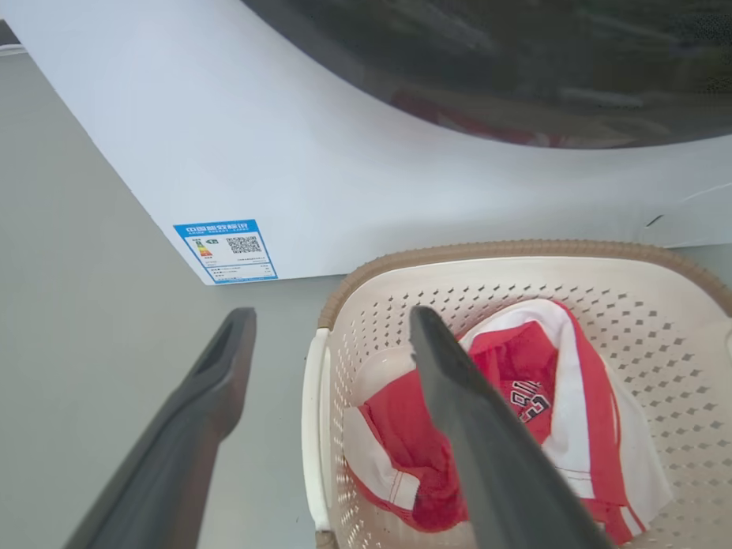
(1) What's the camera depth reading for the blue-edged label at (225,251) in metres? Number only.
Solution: 0.343
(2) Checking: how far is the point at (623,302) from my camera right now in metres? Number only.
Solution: 0.321
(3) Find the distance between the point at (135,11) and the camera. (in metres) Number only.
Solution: 0.171
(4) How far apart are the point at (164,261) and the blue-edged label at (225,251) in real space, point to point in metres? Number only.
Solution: 0.146
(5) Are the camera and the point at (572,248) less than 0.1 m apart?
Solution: nope
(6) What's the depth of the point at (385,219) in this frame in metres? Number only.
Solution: 0.328
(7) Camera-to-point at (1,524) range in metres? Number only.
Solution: 0.301
